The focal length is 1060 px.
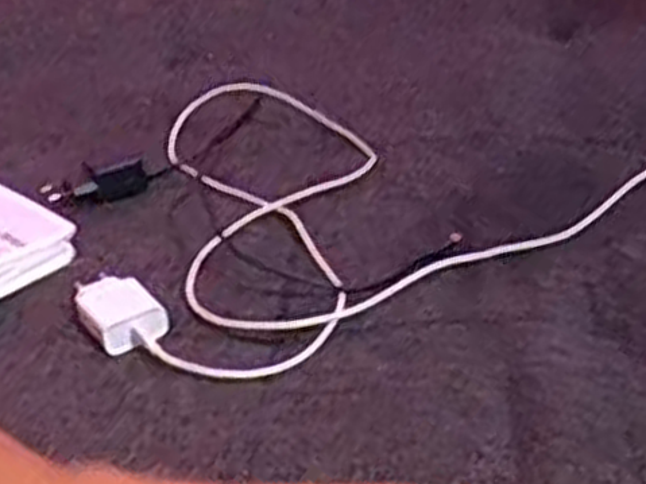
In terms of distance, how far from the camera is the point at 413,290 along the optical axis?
0.705 meters

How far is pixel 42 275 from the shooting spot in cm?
75.7

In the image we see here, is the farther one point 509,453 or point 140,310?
point 140,310

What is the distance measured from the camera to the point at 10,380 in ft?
2.205

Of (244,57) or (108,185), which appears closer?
(108,185)

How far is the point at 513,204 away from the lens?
1116 millimetres

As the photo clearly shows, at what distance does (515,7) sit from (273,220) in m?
0.425

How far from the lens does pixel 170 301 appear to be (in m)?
0.702

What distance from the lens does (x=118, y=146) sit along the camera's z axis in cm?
112.8

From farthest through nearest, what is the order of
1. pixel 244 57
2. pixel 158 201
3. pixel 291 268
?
pixel 244 57 → pixel 158 201 → pixel 291 268

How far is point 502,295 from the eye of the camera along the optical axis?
0.679m

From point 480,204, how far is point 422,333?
18.33 inches

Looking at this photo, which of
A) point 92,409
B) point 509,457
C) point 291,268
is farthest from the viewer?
point 291,268

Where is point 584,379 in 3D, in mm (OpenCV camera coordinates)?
(153, 80, 610)

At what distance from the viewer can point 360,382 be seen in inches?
24.87

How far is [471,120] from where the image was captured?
3.556 feet

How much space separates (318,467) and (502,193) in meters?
0.577

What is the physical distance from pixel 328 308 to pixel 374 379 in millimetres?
80

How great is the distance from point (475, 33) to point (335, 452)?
23.20 inches

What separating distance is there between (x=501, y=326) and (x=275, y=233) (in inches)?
7.09

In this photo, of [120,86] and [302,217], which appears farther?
[120,86]

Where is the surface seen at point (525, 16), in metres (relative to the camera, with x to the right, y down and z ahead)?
(0.201, -0.223, 1.043)

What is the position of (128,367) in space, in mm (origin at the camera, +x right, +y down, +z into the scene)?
(-120, 78, 656)
